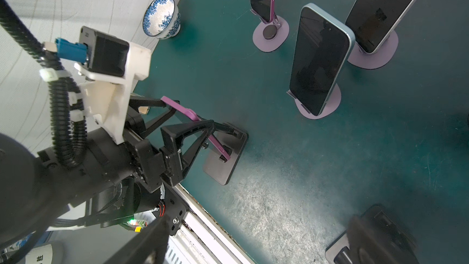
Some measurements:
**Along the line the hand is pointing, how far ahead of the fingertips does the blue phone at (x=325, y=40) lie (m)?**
0.159m ahead.

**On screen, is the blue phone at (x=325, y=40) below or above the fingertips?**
The blue phone at (x=325, y=40) appears above the fingertips in the image.

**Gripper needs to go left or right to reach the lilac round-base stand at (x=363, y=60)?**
For the lilac round-base stand at (x=363, y=60), it's right.

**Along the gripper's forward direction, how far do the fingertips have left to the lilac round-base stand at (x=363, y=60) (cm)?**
Around 28.7cm forward.

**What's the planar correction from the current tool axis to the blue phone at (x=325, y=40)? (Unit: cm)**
Go 7.6cm right and 7.4cm up.

